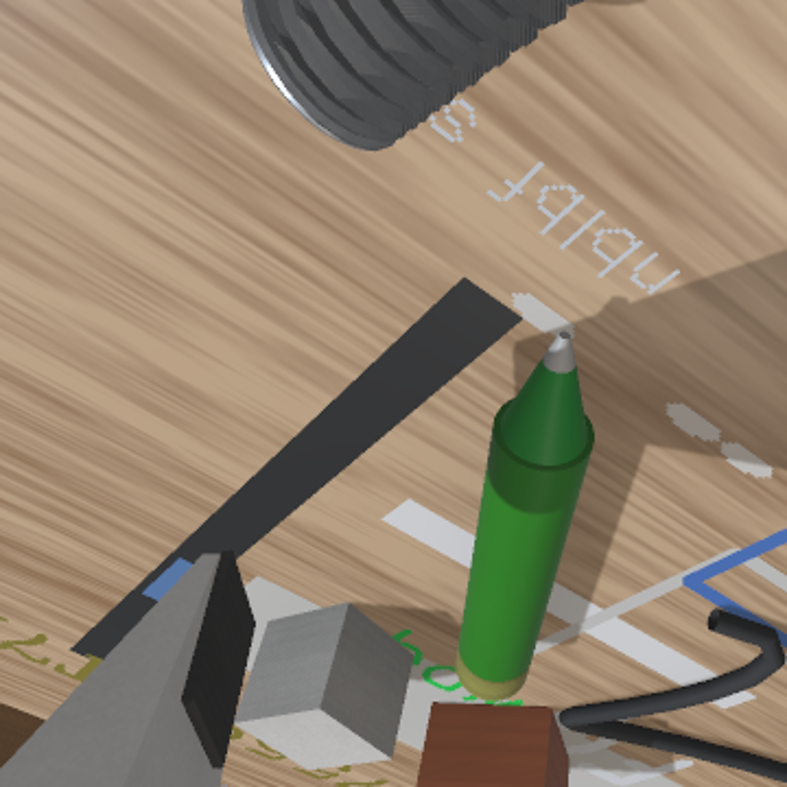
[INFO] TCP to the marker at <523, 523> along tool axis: 2.0 cm
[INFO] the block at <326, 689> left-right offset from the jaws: left 4.5 cm
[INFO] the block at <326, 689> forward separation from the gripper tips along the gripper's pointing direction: 2.3 cm
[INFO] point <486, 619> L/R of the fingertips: left
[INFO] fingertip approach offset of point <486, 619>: 2.3 cm
